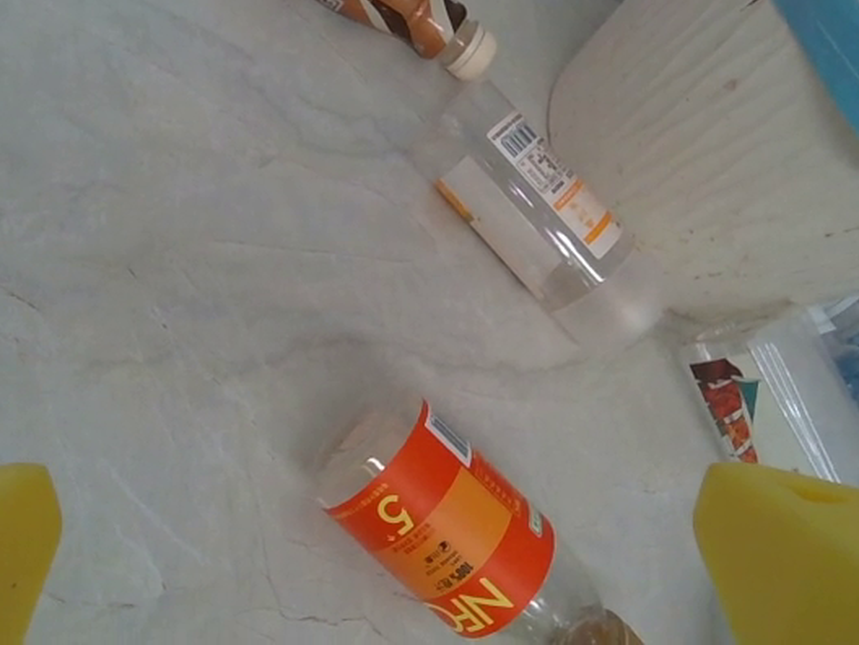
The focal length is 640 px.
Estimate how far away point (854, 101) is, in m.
0.246
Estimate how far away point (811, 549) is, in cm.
7.1
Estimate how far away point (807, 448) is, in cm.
31.7
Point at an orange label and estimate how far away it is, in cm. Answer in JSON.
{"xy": [440, 518], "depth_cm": 22.7}
